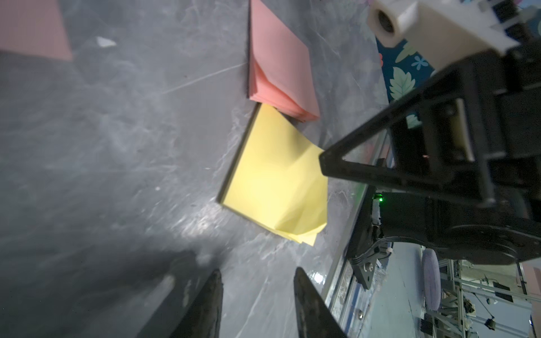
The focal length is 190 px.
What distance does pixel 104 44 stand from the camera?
78 mm

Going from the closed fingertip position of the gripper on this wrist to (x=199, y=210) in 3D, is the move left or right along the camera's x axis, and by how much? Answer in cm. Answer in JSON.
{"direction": "left", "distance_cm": 3.4}

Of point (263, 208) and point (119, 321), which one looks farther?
point (263, 208)

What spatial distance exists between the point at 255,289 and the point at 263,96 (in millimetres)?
123

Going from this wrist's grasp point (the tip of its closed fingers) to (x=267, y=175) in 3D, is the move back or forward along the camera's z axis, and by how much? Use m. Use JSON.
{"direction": "forward", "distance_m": 0.038}

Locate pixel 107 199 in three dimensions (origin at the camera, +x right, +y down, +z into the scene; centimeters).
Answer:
(-6.2, 1.1, 7.6)

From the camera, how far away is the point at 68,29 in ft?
0.231

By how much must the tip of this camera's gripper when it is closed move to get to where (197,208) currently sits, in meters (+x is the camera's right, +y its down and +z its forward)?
(-0.035, -0.031, 0.006)

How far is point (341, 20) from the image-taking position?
0.863 feet

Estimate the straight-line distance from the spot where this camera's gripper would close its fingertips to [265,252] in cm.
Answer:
4.0

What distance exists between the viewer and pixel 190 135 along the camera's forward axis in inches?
3.97

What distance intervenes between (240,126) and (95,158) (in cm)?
7.6

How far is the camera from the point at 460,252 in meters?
0.191

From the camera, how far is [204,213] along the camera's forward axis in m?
0.104

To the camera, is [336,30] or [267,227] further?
[336,30]

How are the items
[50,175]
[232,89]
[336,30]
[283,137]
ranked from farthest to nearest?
[336,30] > [283,137] > [232,89] > [50,175]

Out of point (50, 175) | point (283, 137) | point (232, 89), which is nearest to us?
point (50, 175)

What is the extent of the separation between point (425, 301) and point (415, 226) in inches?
21.95

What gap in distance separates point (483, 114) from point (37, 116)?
16.6 cm

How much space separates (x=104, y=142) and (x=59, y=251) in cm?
3.9

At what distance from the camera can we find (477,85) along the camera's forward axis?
0.248ft

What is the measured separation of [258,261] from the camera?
13.0 centimetres

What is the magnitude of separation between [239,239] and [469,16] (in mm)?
154

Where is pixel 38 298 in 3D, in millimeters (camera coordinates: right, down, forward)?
(-73, 39, 62)

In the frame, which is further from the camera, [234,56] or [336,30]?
[336,30]

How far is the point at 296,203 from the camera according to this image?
0.148 m

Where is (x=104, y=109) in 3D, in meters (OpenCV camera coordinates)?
(-0.064, -0.023, 0.076)
